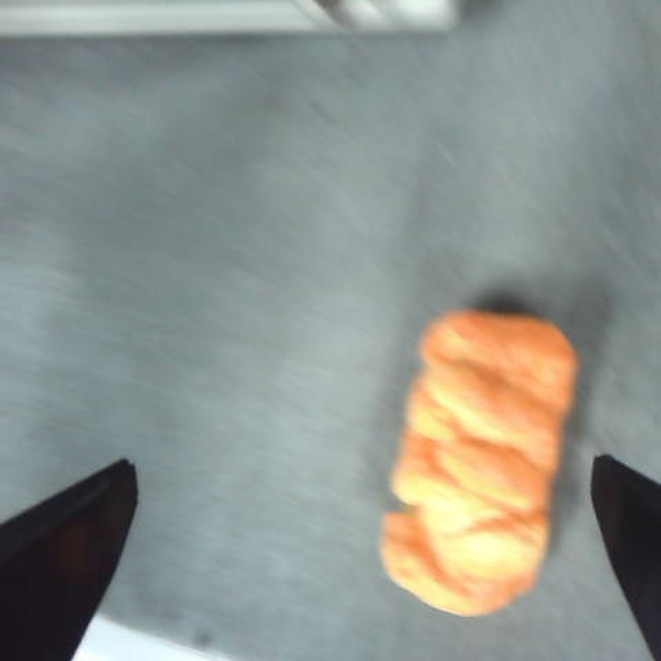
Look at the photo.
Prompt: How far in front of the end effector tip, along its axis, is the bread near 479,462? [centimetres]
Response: 8.1

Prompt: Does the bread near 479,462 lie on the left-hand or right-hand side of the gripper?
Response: right

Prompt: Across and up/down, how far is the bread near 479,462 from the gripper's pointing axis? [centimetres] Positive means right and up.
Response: [4.0, -5.0]

